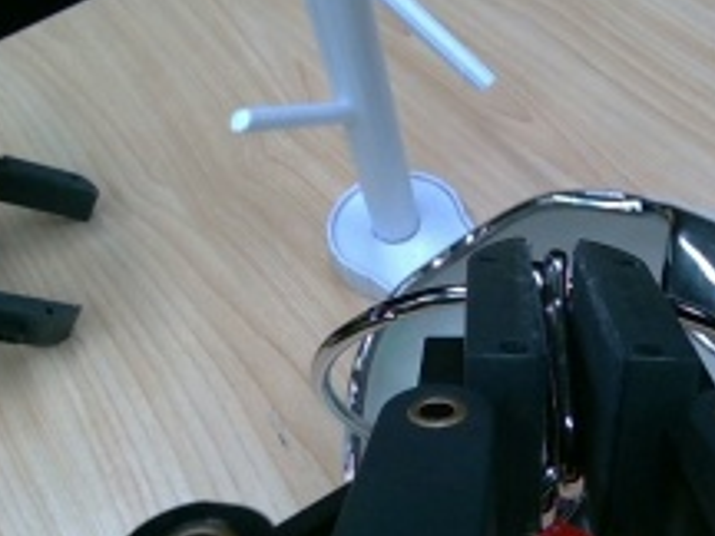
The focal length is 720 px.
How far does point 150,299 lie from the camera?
1.080ft

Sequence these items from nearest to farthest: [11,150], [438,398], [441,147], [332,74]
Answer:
[438,398] → [332,74] → [441,147] → [11,150]

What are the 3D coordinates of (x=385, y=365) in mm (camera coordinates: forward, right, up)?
(191, 8, -26)

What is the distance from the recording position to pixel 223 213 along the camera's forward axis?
13.76 inches

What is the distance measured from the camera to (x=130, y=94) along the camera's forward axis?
0.417 meters

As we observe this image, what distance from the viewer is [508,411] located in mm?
79

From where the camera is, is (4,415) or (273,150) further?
(273,150)

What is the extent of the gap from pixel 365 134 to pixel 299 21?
0.652ft

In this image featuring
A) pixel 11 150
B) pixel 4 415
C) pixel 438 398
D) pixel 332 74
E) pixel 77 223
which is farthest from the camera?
pixel 11 150

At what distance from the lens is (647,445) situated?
0.075 m

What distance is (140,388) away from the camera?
303 millimetres

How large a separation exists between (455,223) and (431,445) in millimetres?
243

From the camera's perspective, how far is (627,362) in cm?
7.3

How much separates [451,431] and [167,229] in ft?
0.978

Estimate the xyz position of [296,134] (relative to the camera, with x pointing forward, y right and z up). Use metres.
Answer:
(0.370, -0.028, 0.067)

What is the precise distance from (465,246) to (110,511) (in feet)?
0.558

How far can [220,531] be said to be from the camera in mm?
63

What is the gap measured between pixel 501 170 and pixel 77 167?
0.699 ft

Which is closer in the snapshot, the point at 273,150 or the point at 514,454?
the point at 514,454

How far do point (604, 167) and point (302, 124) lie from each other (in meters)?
0.154

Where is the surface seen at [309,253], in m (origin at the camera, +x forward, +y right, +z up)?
(0.324, -0.019, 0.006)

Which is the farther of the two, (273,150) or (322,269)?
(273,150)

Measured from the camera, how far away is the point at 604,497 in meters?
0.078
